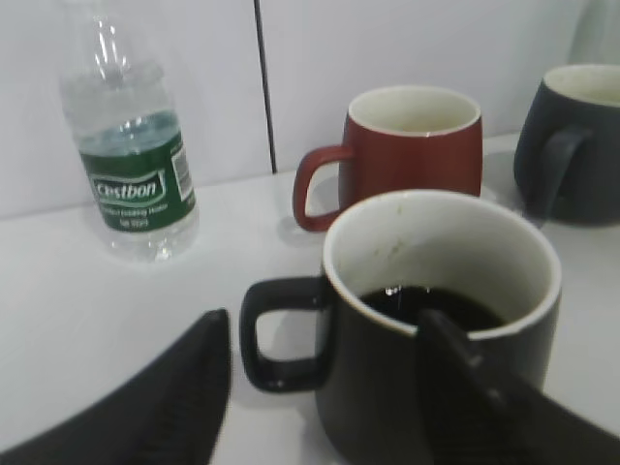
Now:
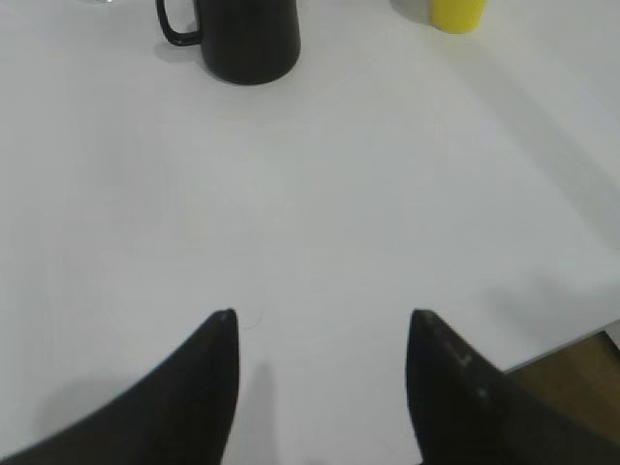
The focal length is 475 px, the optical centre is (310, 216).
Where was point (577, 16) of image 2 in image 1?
out of view
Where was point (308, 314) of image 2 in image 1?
out of view
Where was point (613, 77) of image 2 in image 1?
out of view
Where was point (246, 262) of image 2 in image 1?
out of view
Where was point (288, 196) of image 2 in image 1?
out of view
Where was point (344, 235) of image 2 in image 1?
out of view
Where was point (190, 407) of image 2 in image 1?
on the gripper
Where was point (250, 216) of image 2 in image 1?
out of view
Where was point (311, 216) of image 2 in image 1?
out of view
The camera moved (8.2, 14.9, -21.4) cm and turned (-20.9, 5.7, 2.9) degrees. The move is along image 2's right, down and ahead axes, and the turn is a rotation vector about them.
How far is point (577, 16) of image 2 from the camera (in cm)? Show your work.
Match in image 1: out of view, so can't triangulate
Depth by eye ≈ 47.0 cm
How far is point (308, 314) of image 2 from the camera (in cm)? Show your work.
Match in image 1: out of view, so can't triangulate
Depth by eye ≈ 29.6 cm
